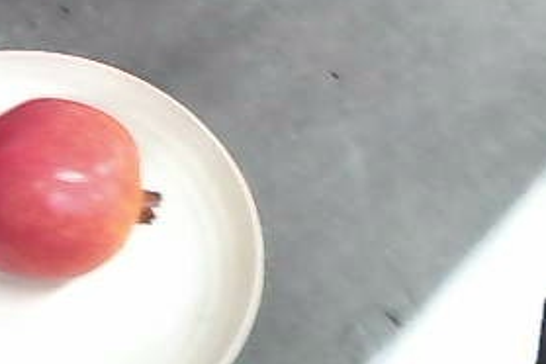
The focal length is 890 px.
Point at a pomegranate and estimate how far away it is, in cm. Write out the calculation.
Position in the image: (51, 198)
Endpoints: (12, 111), (90, 268)
Span in pixels = sqrt((90 - 12)^2 + (268 - 111)^2) = 175 px
True span: about 7.6 cm
Depth = focal length * true span / span in pixels = 890 * 7.6 / 175 = 38.7 cm
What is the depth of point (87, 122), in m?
0.389
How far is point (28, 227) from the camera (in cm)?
36.1
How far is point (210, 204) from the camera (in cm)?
44.6
